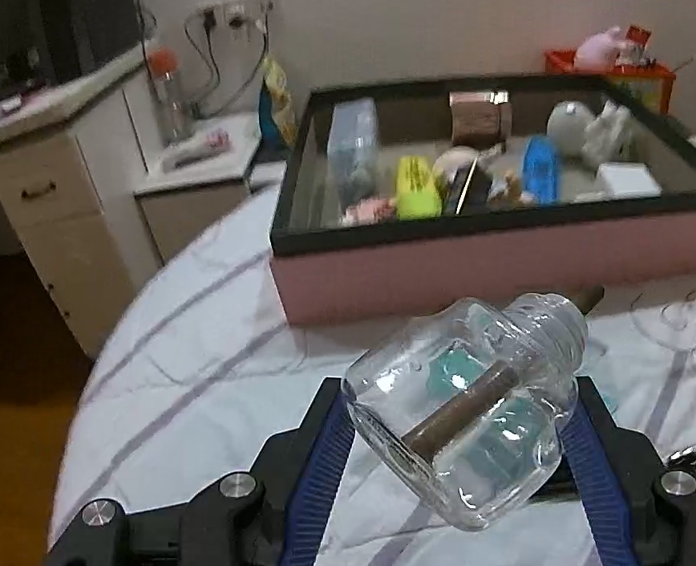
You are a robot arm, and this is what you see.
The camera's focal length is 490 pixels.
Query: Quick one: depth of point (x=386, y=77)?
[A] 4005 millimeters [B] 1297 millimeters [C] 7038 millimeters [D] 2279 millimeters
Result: [B]
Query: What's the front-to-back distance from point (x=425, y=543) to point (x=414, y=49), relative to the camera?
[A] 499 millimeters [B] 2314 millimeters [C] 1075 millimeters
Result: [C]
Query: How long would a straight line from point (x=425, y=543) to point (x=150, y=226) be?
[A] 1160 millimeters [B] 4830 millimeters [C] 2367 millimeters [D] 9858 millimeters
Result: [A]
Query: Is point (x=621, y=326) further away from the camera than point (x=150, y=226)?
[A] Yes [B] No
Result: [B]
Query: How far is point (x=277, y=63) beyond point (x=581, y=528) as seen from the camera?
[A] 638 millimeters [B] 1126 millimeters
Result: [B]
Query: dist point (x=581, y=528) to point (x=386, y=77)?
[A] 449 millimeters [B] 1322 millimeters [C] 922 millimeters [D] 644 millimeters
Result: [B]
